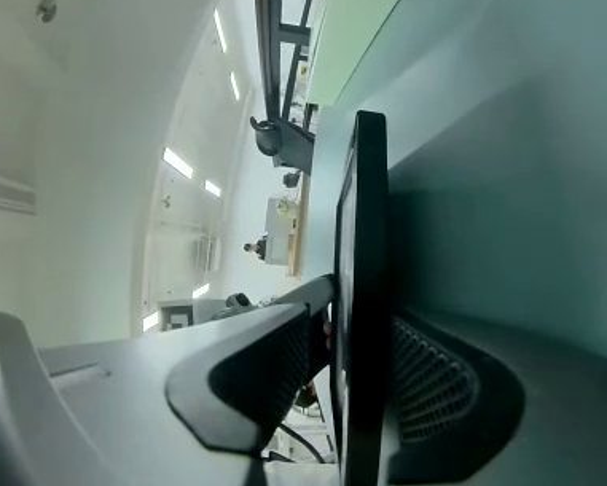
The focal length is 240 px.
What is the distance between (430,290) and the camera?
0.099m

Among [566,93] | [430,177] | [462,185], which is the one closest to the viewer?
[566,93]

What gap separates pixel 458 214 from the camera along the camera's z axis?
0.082 meters

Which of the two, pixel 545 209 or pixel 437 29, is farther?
pixel 437 29

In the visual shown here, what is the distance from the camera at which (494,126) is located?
0.203 feet

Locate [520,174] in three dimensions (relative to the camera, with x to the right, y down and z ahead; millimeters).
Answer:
(65, -18, 53)

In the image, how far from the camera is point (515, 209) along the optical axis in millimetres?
55

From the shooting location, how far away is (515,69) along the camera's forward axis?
0.155 feet

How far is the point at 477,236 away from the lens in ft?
0.237

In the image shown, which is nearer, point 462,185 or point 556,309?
point 556,309

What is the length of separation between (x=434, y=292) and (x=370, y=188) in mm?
55

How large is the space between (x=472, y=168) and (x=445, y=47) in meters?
0.074

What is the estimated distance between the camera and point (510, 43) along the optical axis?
0.150ft

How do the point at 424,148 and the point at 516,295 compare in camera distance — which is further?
the point at 424,148

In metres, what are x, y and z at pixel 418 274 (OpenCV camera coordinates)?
(0.055, 0.017, 0.110)

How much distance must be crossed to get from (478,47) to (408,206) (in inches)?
3.42

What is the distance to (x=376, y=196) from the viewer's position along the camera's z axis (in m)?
0.098

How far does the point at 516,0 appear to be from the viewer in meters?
0.036

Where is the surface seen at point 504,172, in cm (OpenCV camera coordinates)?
(6.5, -2.0, 5.9)

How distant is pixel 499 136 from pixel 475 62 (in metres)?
0.039

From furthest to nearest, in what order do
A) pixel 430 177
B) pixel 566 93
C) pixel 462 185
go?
pixel 430 177, pixel 462 185, pixel 566 93

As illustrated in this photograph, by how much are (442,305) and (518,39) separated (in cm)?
10.7

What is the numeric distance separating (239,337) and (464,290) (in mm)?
79
